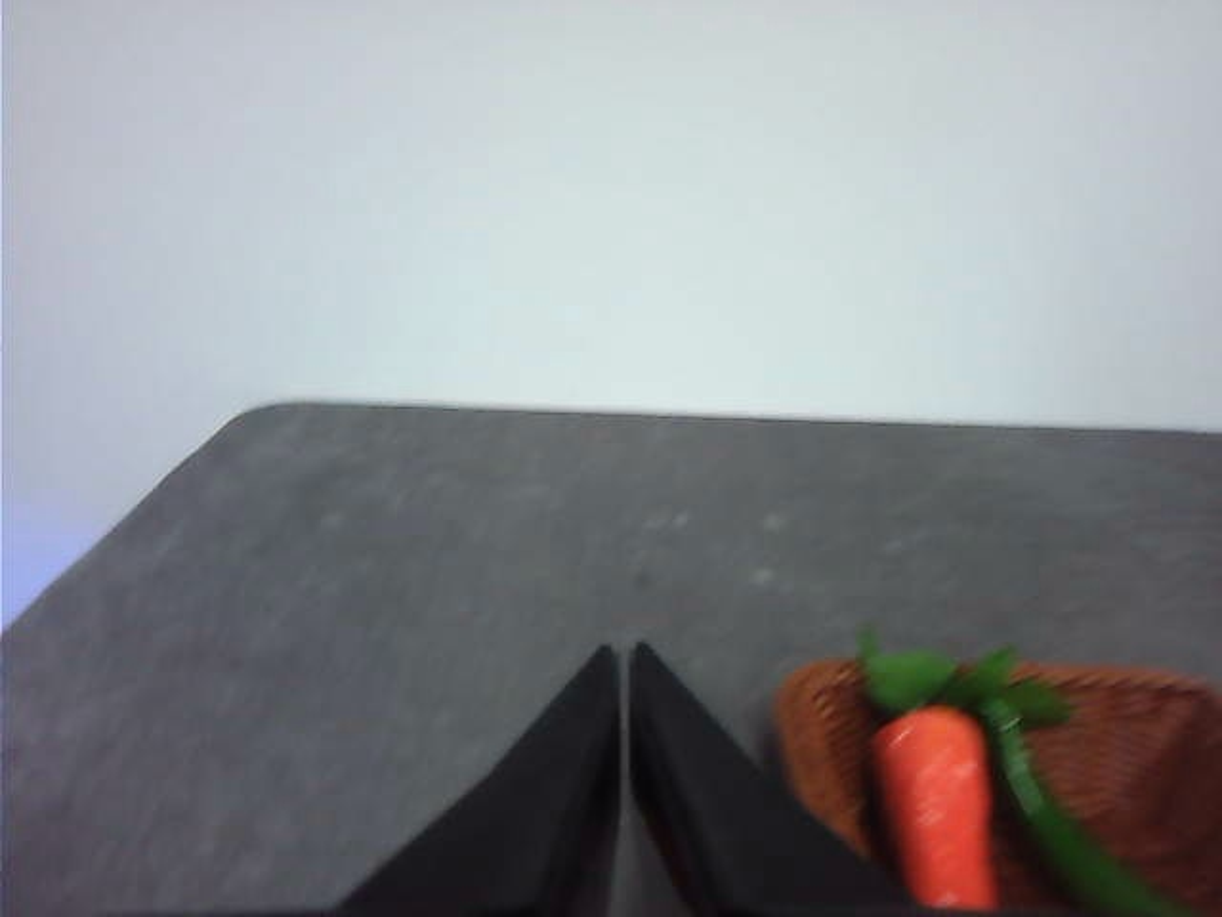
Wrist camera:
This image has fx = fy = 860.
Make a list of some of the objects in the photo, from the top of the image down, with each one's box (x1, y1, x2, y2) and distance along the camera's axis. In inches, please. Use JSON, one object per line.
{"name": "green vegetable", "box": [859, 629, 957, 714], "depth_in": 14.2}
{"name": "brown basket", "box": [775, 661, 1222, 917], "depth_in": 14.8}
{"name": "green vegetable", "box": [980, 697, 1191, 917], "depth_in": 12.6}
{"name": "orange toy carrot", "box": [873, 705, 997, 909], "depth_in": 12.7}

